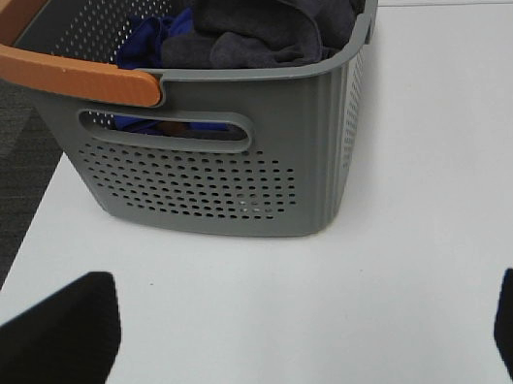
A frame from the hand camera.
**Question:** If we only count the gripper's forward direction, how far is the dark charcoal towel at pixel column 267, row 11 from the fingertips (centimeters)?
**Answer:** 37.4 cm

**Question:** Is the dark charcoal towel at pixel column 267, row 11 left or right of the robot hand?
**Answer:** Left

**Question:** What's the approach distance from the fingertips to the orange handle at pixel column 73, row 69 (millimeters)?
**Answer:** 197 mm

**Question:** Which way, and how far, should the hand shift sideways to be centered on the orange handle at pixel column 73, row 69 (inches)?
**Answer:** 5.5 in left

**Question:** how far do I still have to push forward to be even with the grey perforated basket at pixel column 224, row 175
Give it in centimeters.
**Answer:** 24.0 cm

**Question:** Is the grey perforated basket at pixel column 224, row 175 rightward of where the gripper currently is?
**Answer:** No

